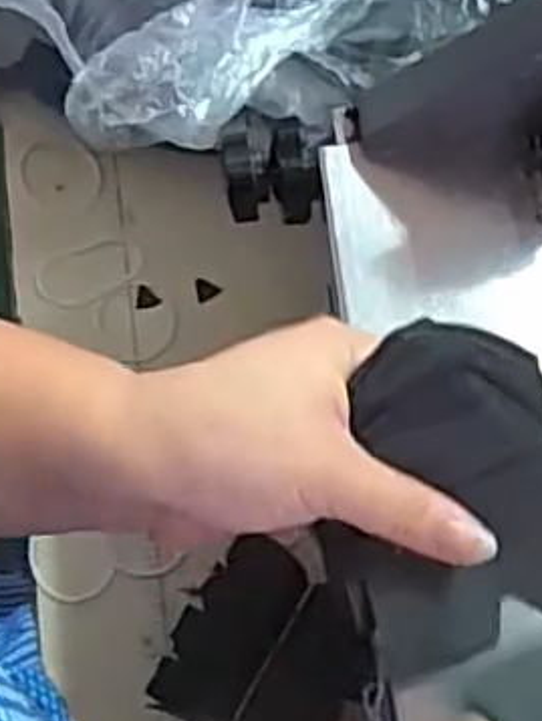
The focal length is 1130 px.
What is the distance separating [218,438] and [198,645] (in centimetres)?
23.5

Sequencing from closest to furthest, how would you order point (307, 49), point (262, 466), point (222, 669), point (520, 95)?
point (262, 466), point (520, 95), point (307, 49), point (222, 669)

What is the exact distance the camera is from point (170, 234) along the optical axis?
25.56 inches

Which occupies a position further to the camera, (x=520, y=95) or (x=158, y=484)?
(x=520, y=95)

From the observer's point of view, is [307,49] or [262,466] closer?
[262,466]

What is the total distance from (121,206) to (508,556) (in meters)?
0.377

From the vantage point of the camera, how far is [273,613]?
54.9cm

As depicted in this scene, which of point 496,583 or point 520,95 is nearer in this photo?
point 496,583

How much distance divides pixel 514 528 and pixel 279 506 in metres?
0.078

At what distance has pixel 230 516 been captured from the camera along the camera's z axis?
13.68 inches

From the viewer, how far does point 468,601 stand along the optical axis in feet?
1.211

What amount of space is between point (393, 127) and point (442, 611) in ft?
0.653

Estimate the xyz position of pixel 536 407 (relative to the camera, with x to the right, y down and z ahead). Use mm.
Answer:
(82, 15, 351)

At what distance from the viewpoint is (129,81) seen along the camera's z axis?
0.459 m

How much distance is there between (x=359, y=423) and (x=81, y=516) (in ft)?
0.306

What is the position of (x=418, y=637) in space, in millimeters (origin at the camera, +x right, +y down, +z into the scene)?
(48, 90, 372)

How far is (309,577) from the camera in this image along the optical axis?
0.560m

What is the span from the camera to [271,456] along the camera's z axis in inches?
13.40

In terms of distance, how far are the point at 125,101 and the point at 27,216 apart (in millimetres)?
231

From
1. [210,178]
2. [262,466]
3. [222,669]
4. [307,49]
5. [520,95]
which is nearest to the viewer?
[262,466]

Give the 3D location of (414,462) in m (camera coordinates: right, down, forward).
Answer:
(0.046, 0.032, 0.363)

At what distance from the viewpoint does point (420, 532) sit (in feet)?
1.147

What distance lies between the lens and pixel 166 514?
0.350 m
